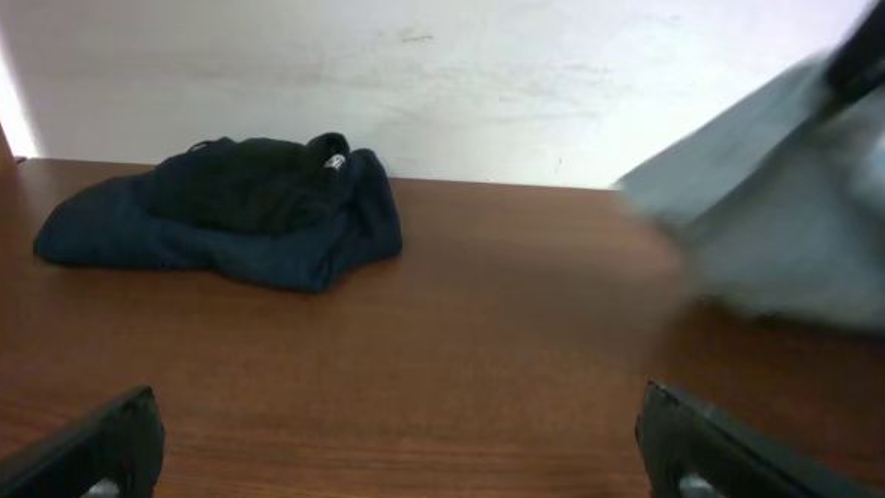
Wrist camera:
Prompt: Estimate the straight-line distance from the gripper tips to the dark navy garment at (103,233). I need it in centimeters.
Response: 40.6

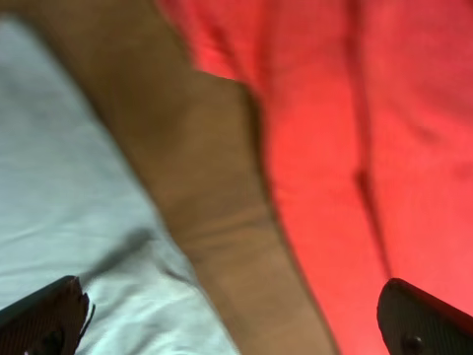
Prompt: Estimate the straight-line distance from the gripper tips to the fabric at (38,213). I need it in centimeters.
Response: 16.7

